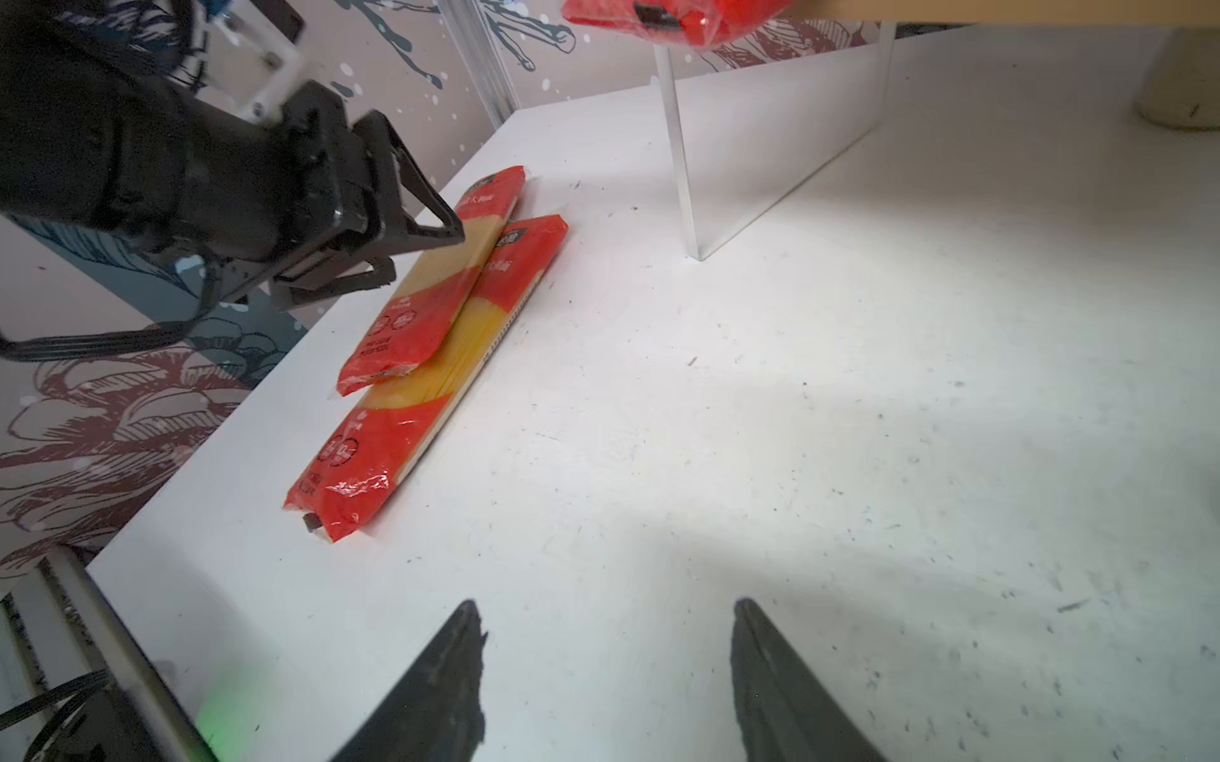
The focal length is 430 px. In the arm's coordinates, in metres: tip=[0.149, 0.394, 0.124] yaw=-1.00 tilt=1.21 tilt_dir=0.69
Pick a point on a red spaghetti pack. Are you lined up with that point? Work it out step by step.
Red spaghetti pack: at (404, 337)
Where the gripper would land if it went straight down: (690, 691)
Offset right in the image: about -0.174 m
Offset up in the image: about 0.203 m
Image right, in the arm's axes = (cos(yaw), sin(yaw)) = (cos(-1.00), sin(-1.00)) = (0.540, -0.841)
Image up, in the arm's axes = (-sin(yaw), cos(yaw)) = (0.841, 0.540)
Move = offset right * image right + offset up * image up = -0.174 * (0.540, -0.841) + 0.203 * (0.841, 0.540) = (0.077, 0.256) m
New position = tip + move = (0.149, 0.394) + (0.077, 0.256) = (0.226, 0.650) m
Distance to move = sqrt(0.077^2 + 0.256^2) = 0.267 m
Lined up (within 0.02 m)? 0.267 >= 0.02, so no
